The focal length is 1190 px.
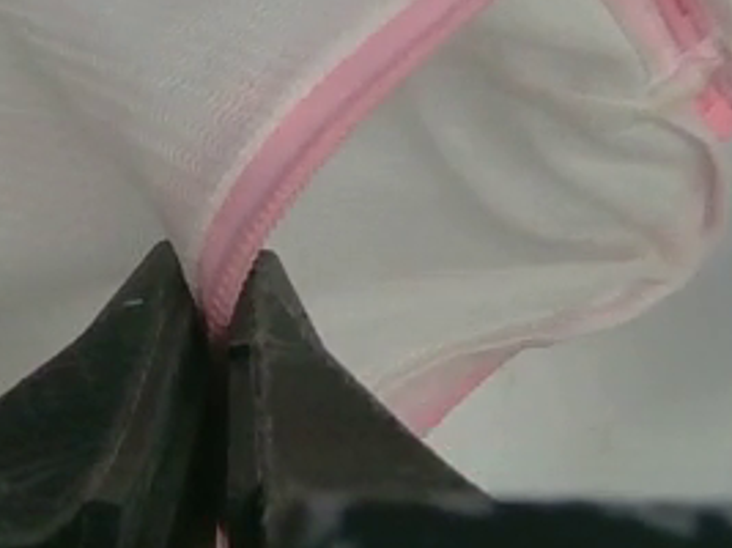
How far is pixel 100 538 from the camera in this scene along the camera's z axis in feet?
0.212

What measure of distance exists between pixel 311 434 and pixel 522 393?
383mm

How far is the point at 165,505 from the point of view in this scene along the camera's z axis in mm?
94

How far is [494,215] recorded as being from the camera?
0.249 metres

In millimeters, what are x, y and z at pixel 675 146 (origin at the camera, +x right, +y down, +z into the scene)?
(65, -27, 256)

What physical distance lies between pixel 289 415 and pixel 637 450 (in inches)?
17.10

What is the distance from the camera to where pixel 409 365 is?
0.767ft

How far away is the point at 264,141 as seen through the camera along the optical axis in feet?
0.405

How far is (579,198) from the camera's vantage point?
9.99 inches

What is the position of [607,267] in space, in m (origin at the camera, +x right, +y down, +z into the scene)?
(0.051, -0.002, 0.261)

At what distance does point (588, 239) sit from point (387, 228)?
46mm

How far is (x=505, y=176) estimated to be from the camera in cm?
24.7

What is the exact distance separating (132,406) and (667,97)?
18.4cm

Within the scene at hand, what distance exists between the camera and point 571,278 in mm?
258

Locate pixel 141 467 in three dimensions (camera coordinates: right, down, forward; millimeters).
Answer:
(-16, 13, 83)

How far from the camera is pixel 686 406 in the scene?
1.723 feet
